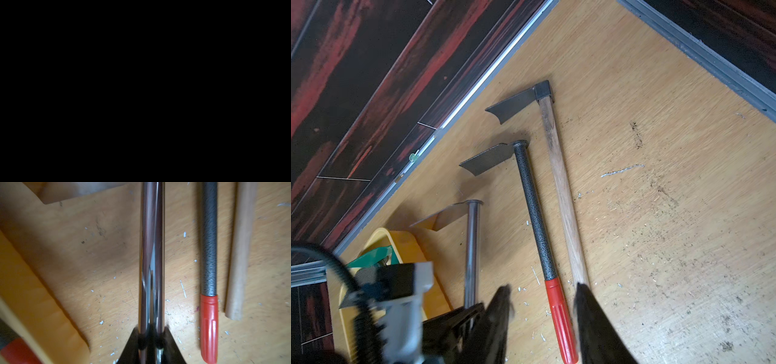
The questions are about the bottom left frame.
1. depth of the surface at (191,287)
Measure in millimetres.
175mm.
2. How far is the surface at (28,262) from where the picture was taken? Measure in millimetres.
167mm.
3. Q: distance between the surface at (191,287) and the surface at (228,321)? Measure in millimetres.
93mm.
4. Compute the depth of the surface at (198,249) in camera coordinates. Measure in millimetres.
167mm.
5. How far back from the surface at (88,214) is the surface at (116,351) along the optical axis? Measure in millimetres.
30mm.
